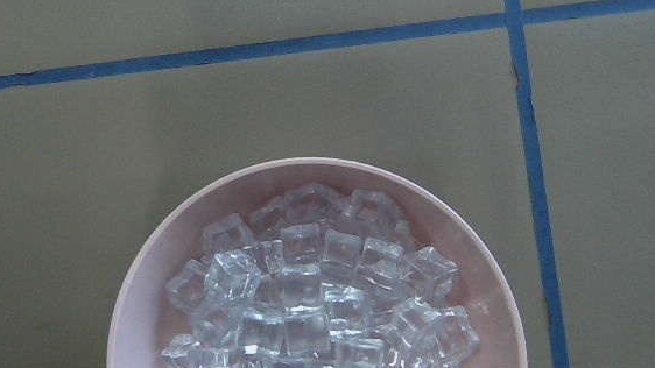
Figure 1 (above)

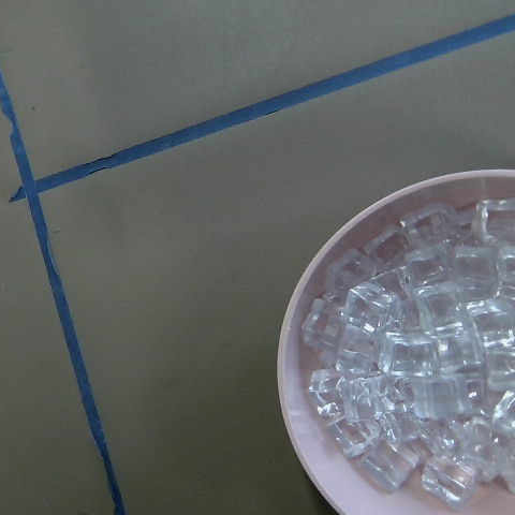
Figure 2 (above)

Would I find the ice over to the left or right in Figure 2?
right
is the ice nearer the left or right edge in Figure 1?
left
